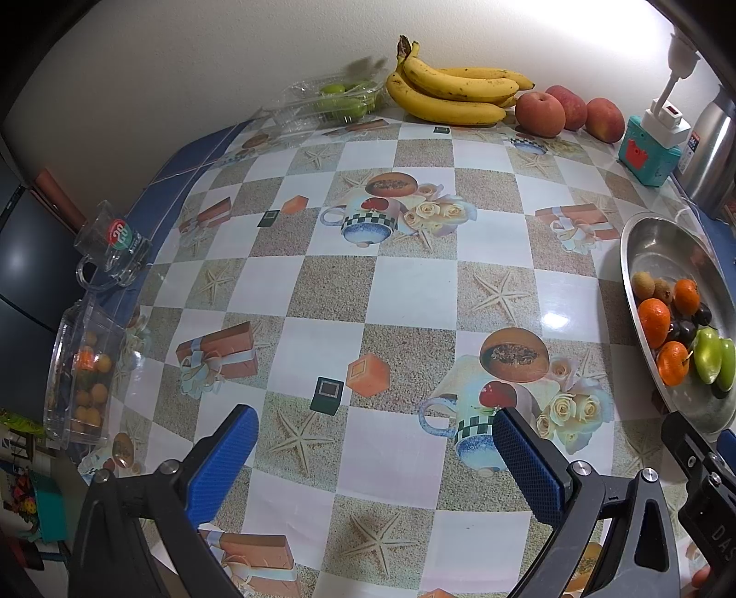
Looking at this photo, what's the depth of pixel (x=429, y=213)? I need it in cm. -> The distance from the camera to pixel (x=429, y=213) is 24.1cm.
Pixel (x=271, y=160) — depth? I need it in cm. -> Pixel (x=271, y=160) lies at roughly 32.4cm from the camera.
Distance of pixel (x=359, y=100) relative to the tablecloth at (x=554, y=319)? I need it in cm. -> Between the tablecloth at (x=554, y=319) and pixel (x=359, y=100), the distance is 36.6cm.
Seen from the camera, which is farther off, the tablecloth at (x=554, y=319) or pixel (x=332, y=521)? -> From the camera's viewpoint, the farther of the tablecloth at (x=554, y=319) and pixel (x=332, y=521) is the tablecloth at (x=554, y=319).
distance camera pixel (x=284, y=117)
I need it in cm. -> Looking through the camera, pixel (x=284, y=117) is about 34.3cm away.
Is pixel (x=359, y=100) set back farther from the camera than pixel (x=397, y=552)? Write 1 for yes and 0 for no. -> 1
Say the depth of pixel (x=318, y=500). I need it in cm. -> Pixel (x=318, y=500) sits 16.1cm from the camera.
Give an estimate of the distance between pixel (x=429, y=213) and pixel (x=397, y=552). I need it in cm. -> A string stretched from pixel (x=429, y=213) to pixel (x=397, y=552) would measure 27.1cm.
